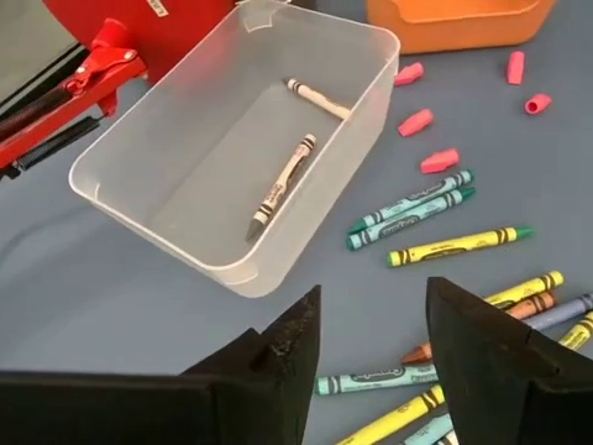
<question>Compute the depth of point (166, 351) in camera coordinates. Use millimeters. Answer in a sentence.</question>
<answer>Point (166, 351) is at a depth of 239mm.</answer>
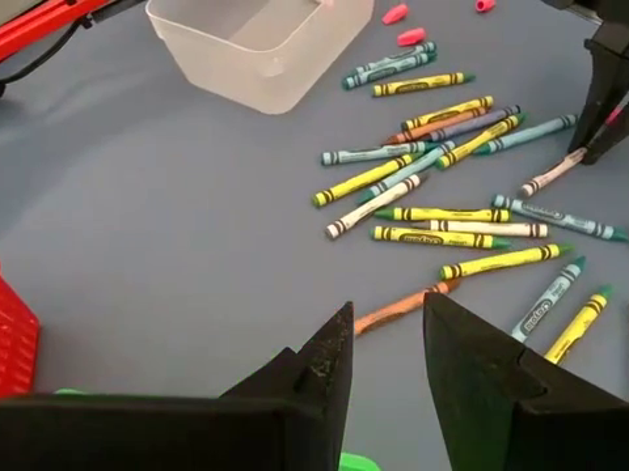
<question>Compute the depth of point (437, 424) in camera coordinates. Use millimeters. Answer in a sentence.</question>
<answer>Point (437, 424) is at a depth of 225mm.</answer>
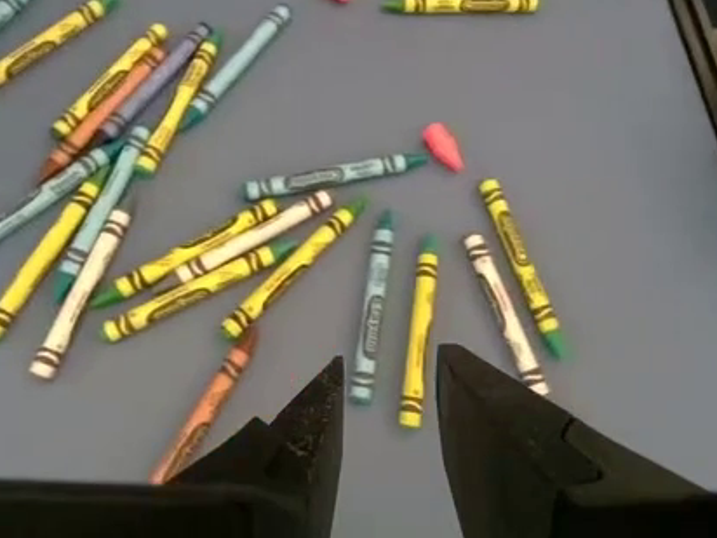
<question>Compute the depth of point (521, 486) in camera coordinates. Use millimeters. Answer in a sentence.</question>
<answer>Point (521, 486) is at a depth of 70mm.</answer>
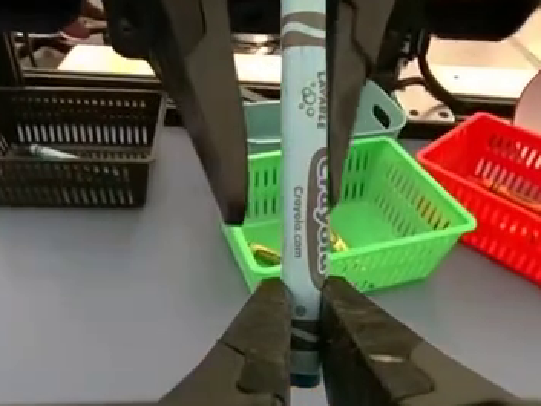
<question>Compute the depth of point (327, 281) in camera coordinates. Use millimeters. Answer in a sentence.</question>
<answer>Point (327, 281) is at a depth of 102mm.</answer>
